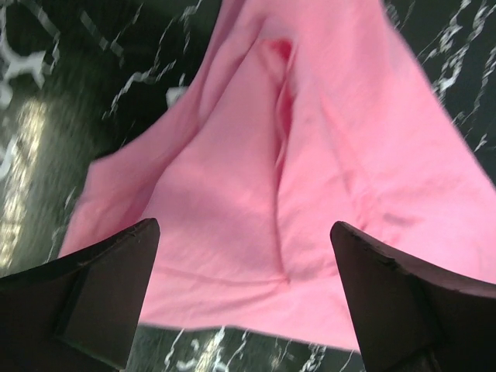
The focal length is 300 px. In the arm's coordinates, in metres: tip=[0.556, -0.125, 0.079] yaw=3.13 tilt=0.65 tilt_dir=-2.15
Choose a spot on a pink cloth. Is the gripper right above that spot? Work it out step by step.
Pink cloth: pixel (308, 124)
Spot straight below the gripper: (215, 194)
Error right in the image ≈ 0.062 m
Error up in the image ≈ 0.044 m
Image right, in the arm's axes = (cos(yaw), sin(yaw)) = (cos(3.13), sin(3.13)) = (-1.000, 0.012)
Image up, in the arm's axes = (-sin(yaw), cos(yaw)) = (-0.012, -1.000)
Move = error right × image right + error up × image up = 0.062 × (-1.000, 0.012) + 0.044 × (-0.012, -1.000) = (-0.063, -0.043) m
Goal = tip + move = (0.556, -0.125) + (-0.063, -0.043) = (0.493, -0.168) m
Distance to move = √((-0.063)² + (-0.043)²) = 0.076 m
Lined up (within 0.02 m)? 0.076 ≥ 0.02, so no
